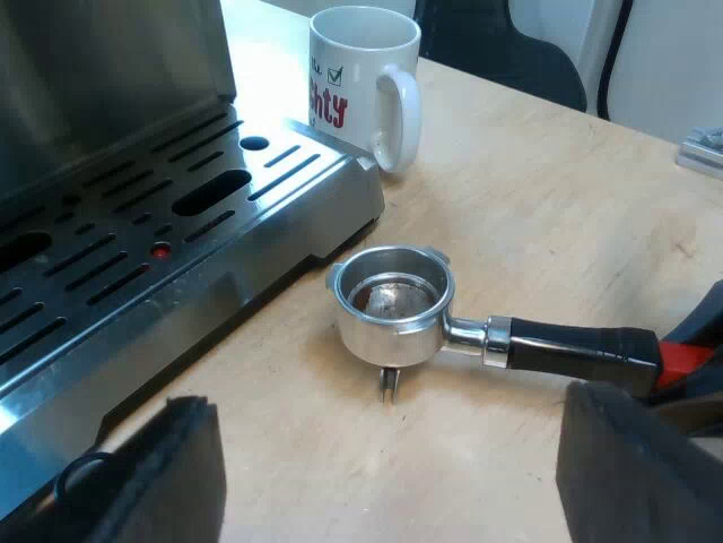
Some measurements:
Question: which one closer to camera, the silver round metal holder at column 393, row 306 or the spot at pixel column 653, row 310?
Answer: The silver round metal holder at column 393, row 306

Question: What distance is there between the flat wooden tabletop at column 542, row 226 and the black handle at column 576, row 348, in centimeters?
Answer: 18.2 centimeters

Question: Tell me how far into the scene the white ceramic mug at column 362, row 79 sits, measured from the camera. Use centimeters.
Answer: 48.1 centimeters

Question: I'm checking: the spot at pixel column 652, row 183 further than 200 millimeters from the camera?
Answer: Yes

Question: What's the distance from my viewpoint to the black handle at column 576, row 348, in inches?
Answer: 12.9 inches

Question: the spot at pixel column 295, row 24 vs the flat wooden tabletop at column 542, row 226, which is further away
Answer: The spot at pixel column 295, row 24

